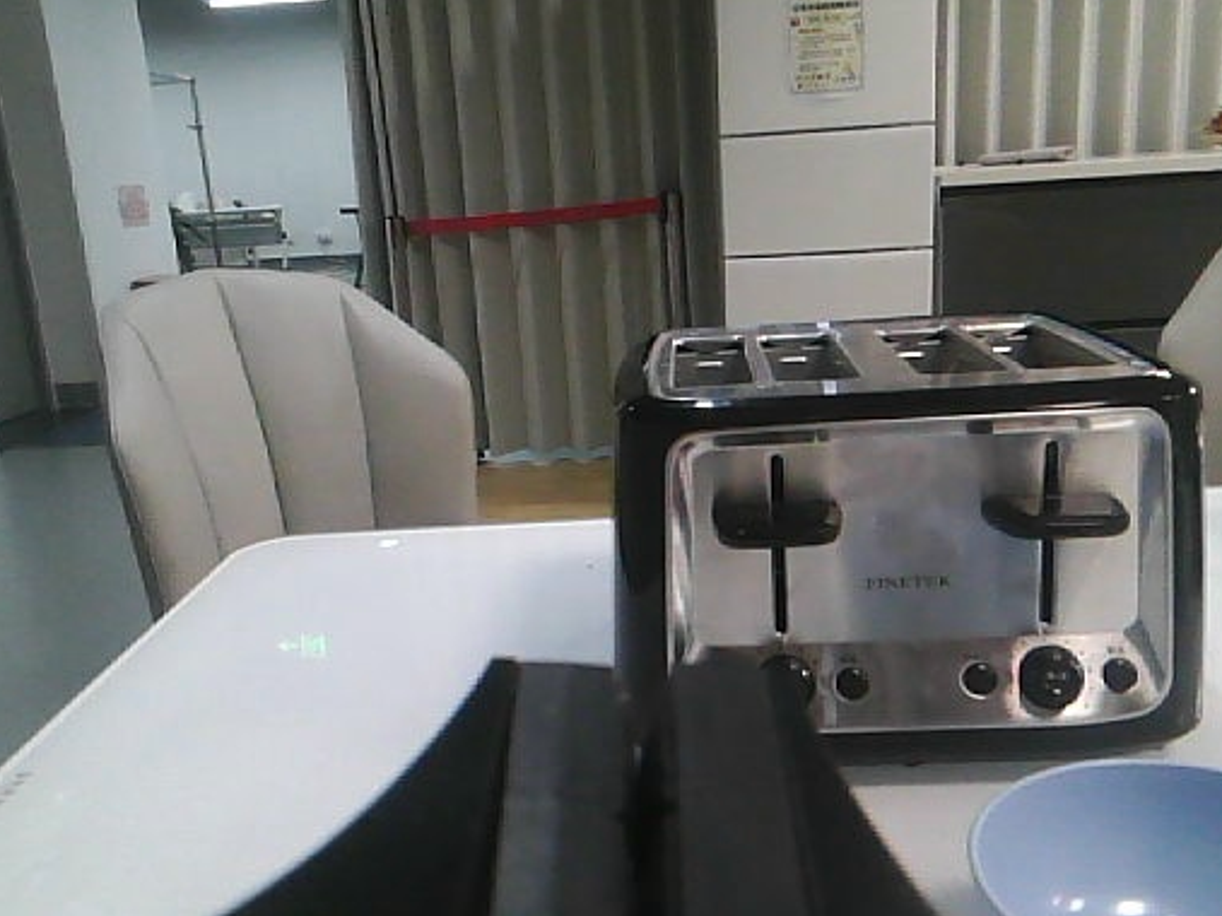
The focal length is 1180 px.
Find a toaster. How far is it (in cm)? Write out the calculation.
Pixel: (933, 517)
Edge pixels: (618, 541), (1201, 532)
Apparent size = sqrt((1201 - 618)^2 + (541 - 532)^2) = 583 px
Actual size: about 24.8 cm
Depth = focal length * actual size / apparent size = 1180 * 24.8 / 583 = 50.2 cm
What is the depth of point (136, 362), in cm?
146.7
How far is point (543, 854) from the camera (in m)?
0.087
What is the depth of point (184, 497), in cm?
147.0
